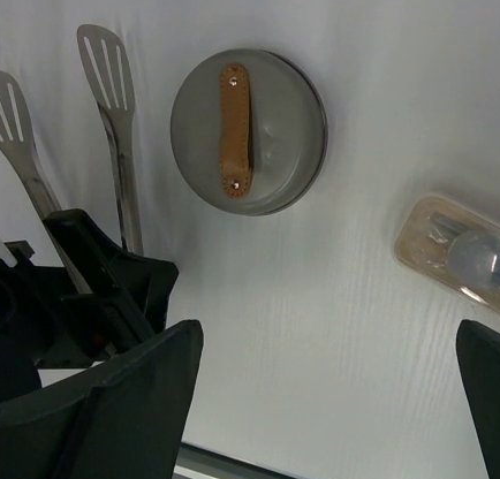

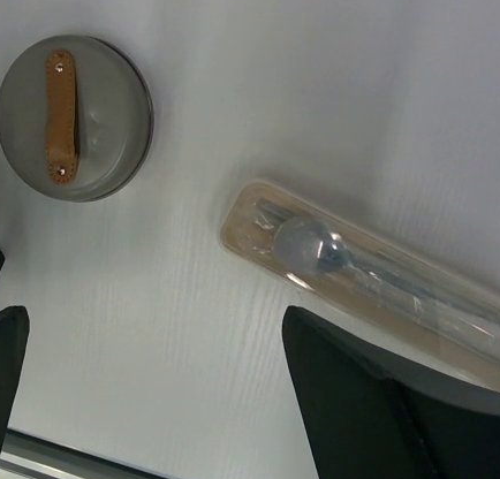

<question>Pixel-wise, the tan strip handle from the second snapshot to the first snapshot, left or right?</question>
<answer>right</answer>
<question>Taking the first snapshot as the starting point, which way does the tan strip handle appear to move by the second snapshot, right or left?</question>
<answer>left</answer>
